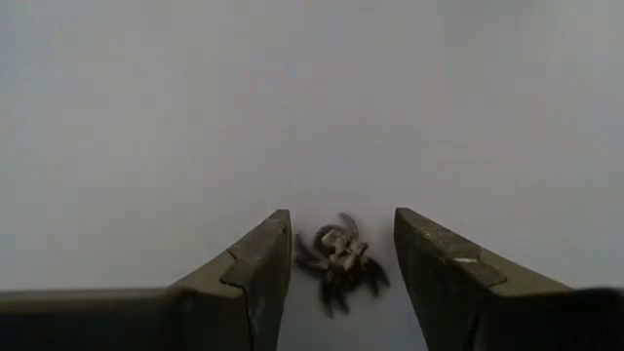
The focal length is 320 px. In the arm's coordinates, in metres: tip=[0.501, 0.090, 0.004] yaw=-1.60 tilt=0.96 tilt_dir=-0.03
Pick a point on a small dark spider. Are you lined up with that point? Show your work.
Small dark spider: pixel (338, 261)
Spot straight below the gripper: (342, 231)
Error right in the picture ≈ -0.002 m
Error up in the picture ≈ -0.011 m
Picture right, in the arm's axes = (cos(yaw), sin(yaw)) = (cos(-1.60), sin(-1.60)) = (-0.029, -1.000)
Picture up, in the arm's axes = (-sin(yaw), cos(yaw)) = (1.000, -0.029)
Move = error right × picture right + error up × picture up = -0.002 × (-0.029, -1.000) + (-0.011) × (1.000, -0.029) = (-0.011, 0.002) m
Target = tip + move = (0.501, 0.090) + (-0.011, 0.002) = (0.490, 0.092) m
Length of the move = √((-0.011)² + 0.002²) = 0.011 m
Lined up (within 0.02 m)? 0.011 < 0.02, so yes
